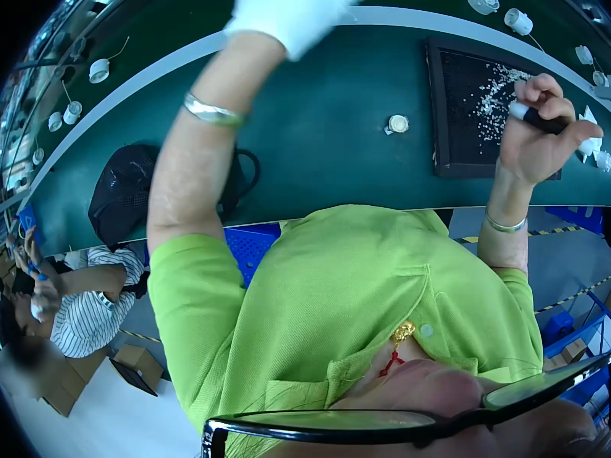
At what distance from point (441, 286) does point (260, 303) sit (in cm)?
16.0

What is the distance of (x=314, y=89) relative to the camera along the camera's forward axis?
29.8 centimetres

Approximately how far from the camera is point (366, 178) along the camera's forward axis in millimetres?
331

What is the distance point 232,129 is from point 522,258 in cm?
38.8

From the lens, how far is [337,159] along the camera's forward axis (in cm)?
32.7

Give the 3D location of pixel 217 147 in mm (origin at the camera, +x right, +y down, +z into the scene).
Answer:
(-76, -69, 182)

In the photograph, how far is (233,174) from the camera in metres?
0.346

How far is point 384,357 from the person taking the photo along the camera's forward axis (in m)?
0.157

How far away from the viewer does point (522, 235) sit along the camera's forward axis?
20.9 cm

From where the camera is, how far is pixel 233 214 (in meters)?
0.361

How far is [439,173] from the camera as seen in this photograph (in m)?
0.297

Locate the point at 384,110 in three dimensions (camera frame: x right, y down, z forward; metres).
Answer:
(0.110, -0.175, 0.296)

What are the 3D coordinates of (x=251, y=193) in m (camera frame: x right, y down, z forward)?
(-0.084, -0.055, 0.352)

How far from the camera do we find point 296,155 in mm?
331
